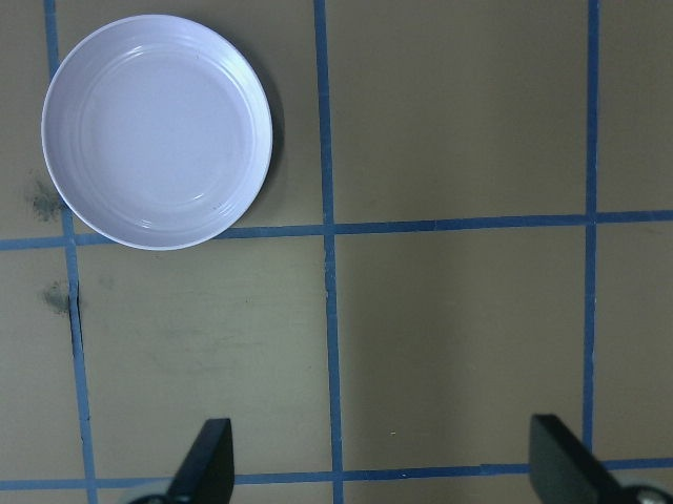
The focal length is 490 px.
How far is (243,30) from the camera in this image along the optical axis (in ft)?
1.406

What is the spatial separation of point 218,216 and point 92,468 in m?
0.278

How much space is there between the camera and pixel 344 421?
462 millimetres

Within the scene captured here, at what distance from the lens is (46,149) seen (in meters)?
0.414

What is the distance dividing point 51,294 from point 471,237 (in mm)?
393

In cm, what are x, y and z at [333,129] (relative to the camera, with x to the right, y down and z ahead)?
(-0.8, -10.7, 43.6)

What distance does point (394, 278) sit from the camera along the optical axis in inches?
17.66

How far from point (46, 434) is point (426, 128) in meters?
0.461

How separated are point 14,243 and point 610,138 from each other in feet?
1.812

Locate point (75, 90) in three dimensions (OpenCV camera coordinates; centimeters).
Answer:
(-23.2, -13.8, 42.0)

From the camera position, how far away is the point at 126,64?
425 mm

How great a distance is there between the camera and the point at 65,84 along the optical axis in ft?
1.361

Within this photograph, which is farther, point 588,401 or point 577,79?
point 588,401

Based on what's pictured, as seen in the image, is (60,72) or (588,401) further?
(588,401)

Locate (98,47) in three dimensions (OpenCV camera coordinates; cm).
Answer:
(-20.8, -17.2, 41.3)

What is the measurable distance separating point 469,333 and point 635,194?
196 millimetres

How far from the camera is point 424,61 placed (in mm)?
430

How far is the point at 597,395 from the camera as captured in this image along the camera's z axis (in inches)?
18.02

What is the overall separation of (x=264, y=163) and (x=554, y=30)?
0.281m

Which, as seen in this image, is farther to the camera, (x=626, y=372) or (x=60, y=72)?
(x=626, y=372)

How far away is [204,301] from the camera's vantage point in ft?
1.482
